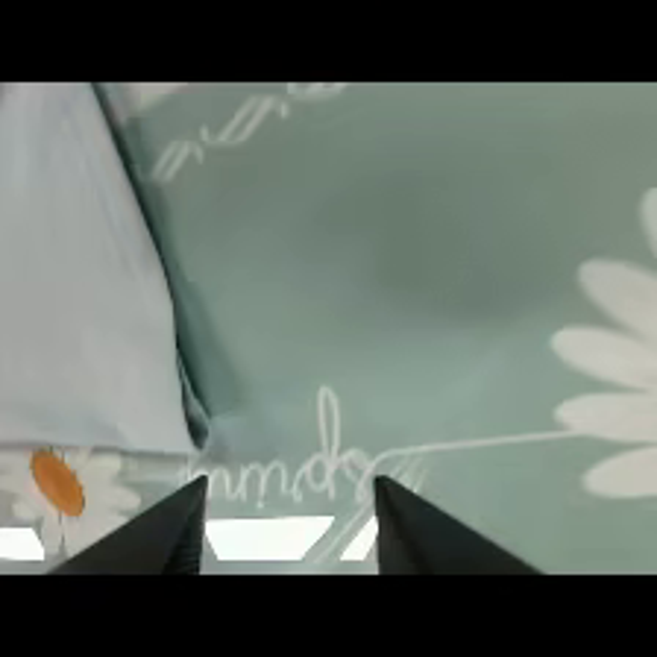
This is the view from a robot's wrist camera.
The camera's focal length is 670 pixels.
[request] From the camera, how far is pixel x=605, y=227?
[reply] roughly 16.3 centimetres
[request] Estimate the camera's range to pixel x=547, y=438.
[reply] roughly 19.5 centimetres
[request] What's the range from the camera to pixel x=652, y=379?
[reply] roughly 17.1 centimetres
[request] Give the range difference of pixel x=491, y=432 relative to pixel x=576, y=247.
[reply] roughly 3.5 centimetres
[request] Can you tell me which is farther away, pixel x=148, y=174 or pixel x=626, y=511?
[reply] pixel x=148, y=174
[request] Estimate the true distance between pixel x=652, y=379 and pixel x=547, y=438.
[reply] roughly 3.4 centimetres
